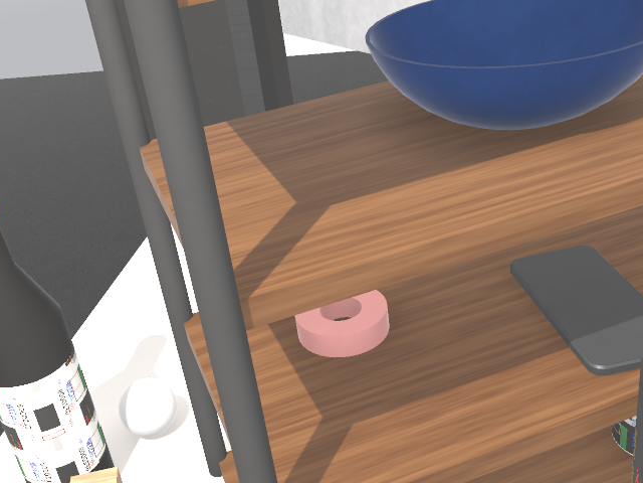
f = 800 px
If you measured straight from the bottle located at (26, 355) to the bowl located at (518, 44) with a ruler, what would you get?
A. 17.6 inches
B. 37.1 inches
A
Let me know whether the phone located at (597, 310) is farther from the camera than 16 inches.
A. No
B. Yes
B
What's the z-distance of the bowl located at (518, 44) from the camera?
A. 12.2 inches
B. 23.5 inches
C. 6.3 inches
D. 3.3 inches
B
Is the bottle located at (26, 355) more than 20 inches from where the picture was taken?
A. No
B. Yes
B
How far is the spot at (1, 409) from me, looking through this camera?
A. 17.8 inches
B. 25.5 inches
B
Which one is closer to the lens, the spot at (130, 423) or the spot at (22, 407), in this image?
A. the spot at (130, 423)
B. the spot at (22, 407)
B
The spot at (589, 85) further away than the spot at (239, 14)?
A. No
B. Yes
A
